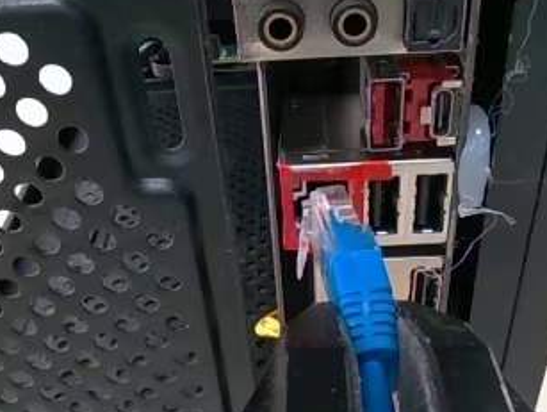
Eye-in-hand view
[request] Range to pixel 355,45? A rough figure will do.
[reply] 0.11 meters
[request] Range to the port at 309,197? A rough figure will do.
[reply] 0.13 meters
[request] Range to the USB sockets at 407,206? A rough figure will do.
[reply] 0.13 meters
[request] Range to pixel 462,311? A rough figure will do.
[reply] 0.14 meters
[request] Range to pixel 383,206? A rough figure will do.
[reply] 0.13 meters
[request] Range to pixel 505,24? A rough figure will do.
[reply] 0.11 meters
